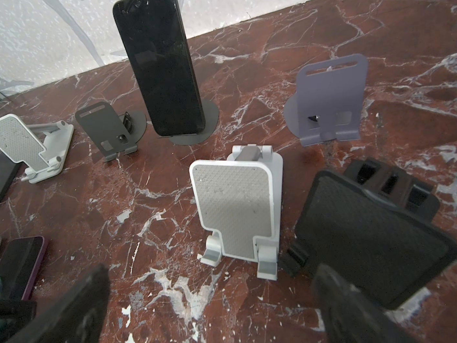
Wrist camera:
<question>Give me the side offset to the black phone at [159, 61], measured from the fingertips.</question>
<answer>Left by 5.1 centimeters.</answer>
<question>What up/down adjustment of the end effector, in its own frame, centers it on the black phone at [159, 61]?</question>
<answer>Up by 6.0 centimeters.</answer>
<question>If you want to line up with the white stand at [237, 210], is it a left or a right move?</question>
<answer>Right.</answer>
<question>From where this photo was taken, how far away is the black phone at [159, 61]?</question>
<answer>24.0 centimeters.</answer>
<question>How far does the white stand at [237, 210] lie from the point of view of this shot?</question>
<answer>17.9 centimeters.</answer>
